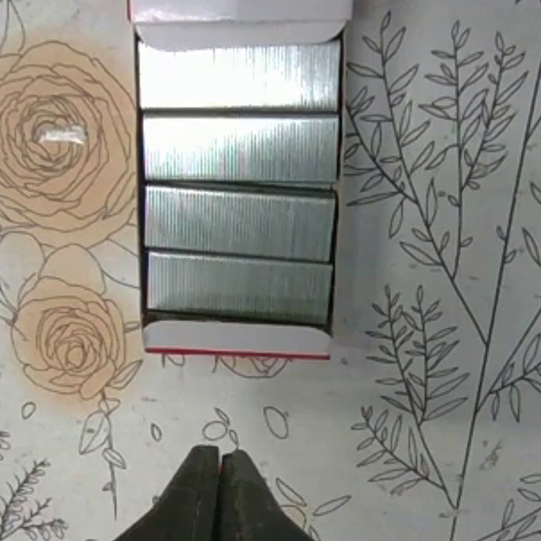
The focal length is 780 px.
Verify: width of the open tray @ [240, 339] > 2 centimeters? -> Yes.
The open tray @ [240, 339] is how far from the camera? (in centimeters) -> 15.5 centimeters, roughly.
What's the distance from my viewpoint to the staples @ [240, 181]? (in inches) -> 5.7 inches from the camera.
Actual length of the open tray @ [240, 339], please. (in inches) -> My estimate is 2.2 inches.
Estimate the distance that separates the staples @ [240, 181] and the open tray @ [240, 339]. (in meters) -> Close to 0.031 meters.
